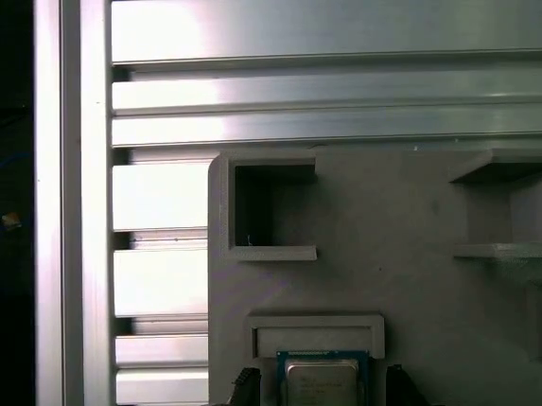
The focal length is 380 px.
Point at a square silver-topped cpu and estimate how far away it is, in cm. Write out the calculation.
Position in the image: (323, 388)
Opposite edges: (285, 399), (358, 399)
Size in pixels = 358 - 285 = 73 px
Real size: about 2.9 cm
Distance = focal length * real size / size in pixels = 380 * 2.9 / 73 = 15.1 cm
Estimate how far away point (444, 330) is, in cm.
16.4
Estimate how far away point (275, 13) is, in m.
0.18
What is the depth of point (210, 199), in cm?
17.0
